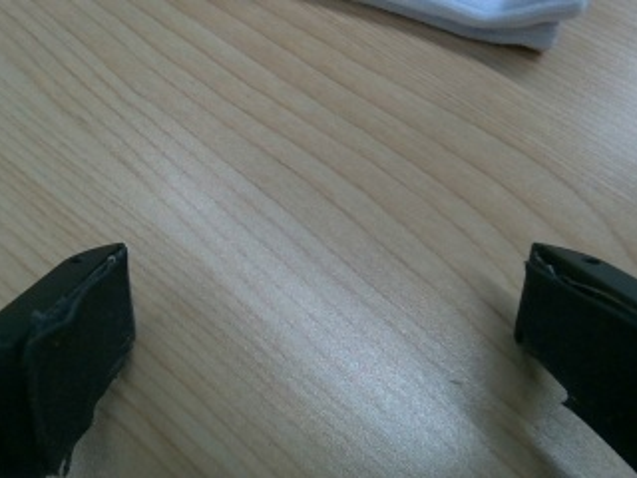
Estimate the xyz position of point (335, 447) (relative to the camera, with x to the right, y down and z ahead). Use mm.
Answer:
(3, 43, 90)

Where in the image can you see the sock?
(482, 18)

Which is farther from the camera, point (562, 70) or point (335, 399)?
point (562, 70)

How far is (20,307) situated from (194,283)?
4.7 centimetres

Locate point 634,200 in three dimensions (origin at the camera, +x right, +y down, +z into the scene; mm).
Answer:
(85, -10, 122)

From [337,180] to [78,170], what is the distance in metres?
0.073

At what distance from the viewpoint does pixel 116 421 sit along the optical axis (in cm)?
8.9

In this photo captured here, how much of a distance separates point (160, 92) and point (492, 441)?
0.128 m

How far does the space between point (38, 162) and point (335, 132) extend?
0.086 meters

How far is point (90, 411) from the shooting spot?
0.068 meters

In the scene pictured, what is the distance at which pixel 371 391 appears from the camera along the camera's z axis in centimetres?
9.5

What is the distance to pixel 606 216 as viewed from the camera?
4.70 inches

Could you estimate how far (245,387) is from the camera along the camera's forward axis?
0.094 metres

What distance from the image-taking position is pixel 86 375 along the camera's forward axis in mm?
66

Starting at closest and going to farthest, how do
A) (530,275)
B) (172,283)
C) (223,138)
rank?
(530,275) < (172,283) < (223,138)

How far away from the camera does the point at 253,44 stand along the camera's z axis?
143 mm

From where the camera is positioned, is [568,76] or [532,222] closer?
[532,222]

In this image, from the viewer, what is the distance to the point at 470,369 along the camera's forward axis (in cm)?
9.9
